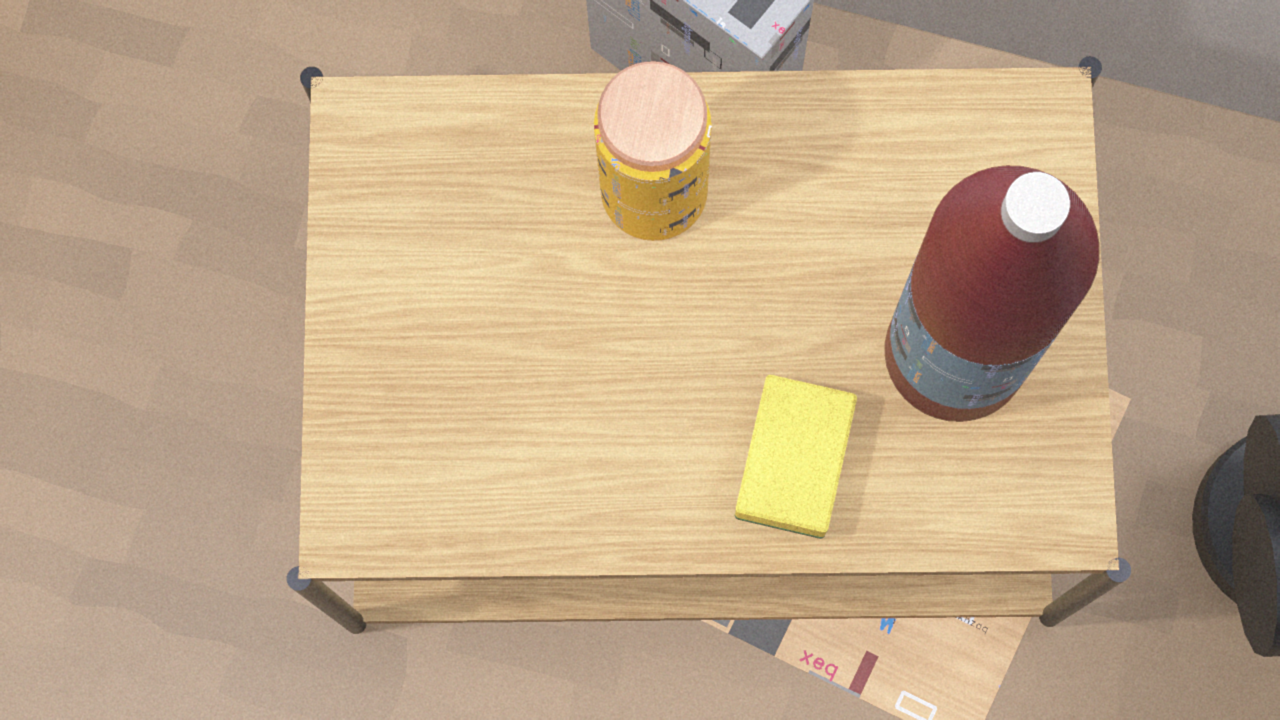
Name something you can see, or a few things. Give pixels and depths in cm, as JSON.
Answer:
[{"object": "jar", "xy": [653, 150], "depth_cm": 123.9}, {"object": "sponge", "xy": [795, 456], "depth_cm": 132.1}]

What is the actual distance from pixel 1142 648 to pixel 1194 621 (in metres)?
0.04

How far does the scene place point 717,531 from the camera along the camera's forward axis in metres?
1.34

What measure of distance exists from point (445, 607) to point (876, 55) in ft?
1.71

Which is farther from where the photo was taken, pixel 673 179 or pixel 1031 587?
pixel 1031 587

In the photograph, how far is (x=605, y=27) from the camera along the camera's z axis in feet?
5.28

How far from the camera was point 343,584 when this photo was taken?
1.59 metres

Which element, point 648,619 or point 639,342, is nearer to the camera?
point 639,342

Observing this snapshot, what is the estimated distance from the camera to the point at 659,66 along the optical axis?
1250 mm

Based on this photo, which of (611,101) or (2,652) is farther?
(2,652)

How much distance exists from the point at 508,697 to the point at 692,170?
475mm

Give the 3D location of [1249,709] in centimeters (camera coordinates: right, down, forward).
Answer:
(42.6, 24.4, 156.2)

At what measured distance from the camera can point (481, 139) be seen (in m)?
1.40

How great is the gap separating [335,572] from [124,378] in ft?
1.19

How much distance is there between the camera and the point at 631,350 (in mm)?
1368

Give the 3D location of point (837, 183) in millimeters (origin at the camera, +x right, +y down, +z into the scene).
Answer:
(123, -110, 1390)

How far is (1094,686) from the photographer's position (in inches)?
61.71

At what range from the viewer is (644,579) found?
5.160 feet
